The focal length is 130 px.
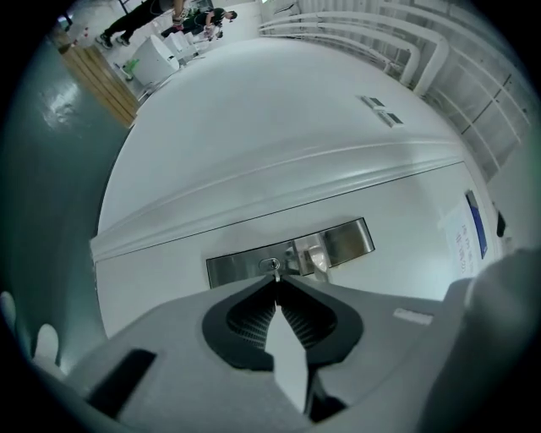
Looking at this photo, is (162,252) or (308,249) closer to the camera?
(308,249)

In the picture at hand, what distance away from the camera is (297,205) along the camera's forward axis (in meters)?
0.239

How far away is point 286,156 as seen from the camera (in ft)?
0.829

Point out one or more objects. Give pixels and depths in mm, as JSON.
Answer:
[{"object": "steel lock plate", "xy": [292, 254], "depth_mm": 212}]

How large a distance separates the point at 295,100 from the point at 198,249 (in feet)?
1.744

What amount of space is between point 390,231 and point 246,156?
359mm

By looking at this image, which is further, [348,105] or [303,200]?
[348,105]

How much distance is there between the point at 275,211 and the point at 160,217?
0.913 ft

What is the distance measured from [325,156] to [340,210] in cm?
11.5

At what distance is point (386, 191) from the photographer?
230 mm

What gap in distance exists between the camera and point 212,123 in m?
0.329

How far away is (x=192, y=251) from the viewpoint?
0.783ft

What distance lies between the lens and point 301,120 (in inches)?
12.27

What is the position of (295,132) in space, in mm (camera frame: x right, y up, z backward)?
(61, 216, -296)

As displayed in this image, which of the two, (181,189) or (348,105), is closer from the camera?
(181,189)

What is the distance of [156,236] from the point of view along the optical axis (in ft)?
0.820

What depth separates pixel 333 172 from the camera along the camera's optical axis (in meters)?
0.240

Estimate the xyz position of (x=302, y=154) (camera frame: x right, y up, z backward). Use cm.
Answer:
(6.3, 12.7, -24.9)
